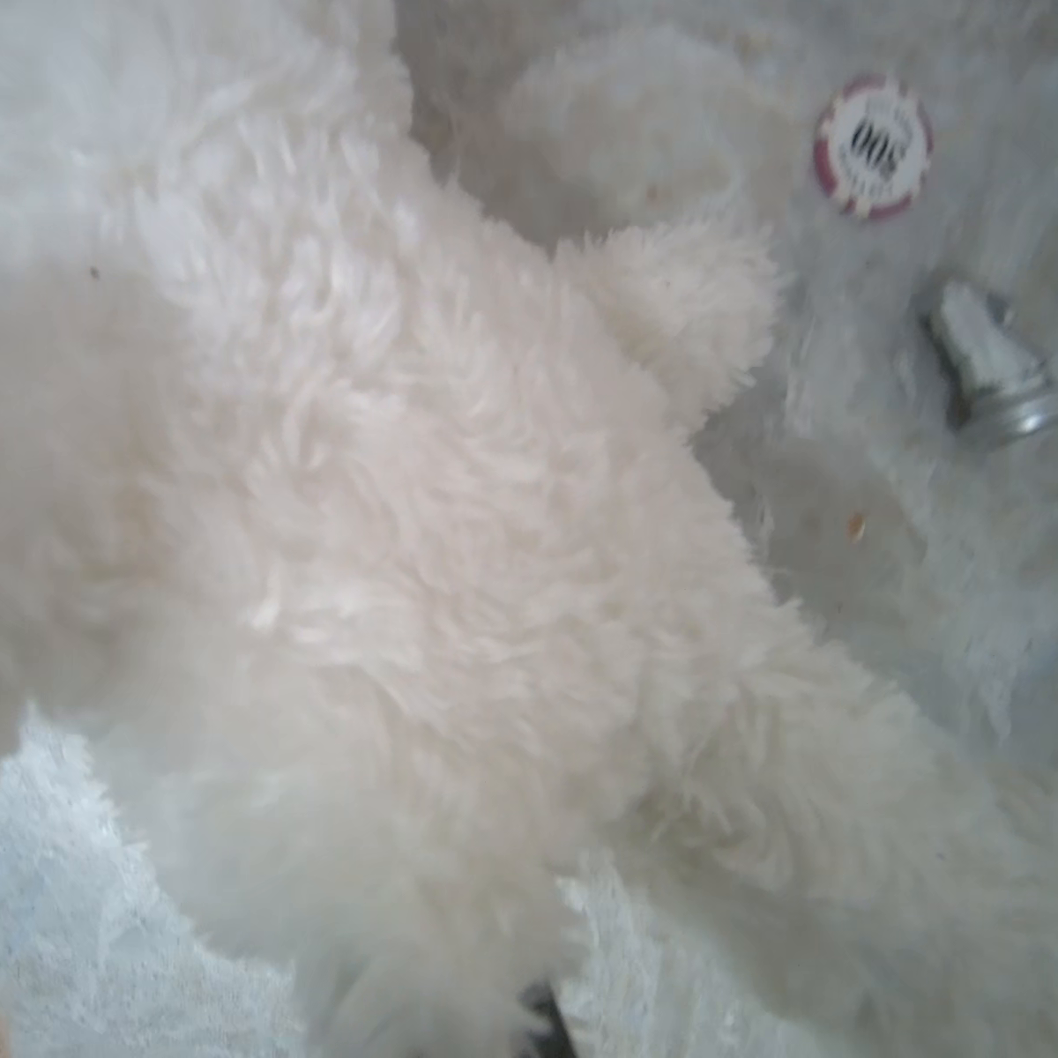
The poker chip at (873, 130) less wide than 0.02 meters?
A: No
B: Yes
A
